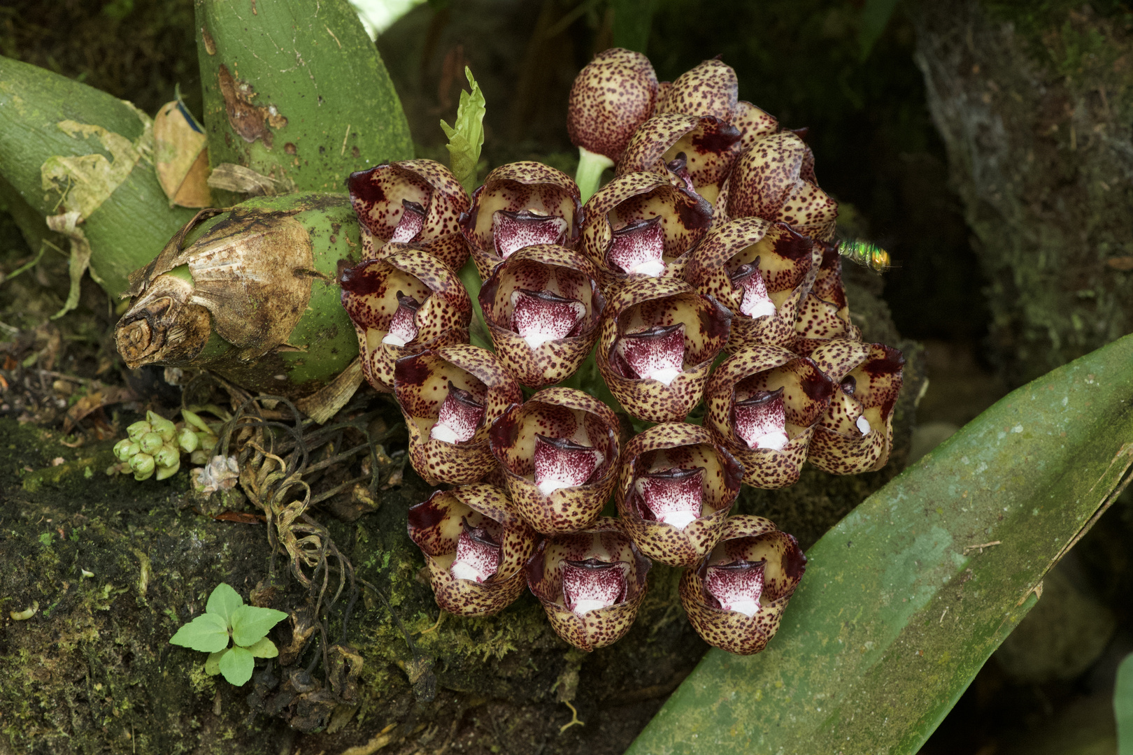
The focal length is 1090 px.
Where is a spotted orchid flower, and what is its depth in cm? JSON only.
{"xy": [557, 457], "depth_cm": 23.0}
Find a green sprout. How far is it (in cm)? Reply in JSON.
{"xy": [232, 628], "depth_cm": 24.0}
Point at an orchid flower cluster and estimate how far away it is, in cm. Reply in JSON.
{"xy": [656, 353], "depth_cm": 23.5}
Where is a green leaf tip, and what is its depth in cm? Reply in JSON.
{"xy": [467, 133], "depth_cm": 25.5}
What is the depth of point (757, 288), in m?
0.248
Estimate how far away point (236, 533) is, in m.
0.258
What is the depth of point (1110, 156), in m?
0.327
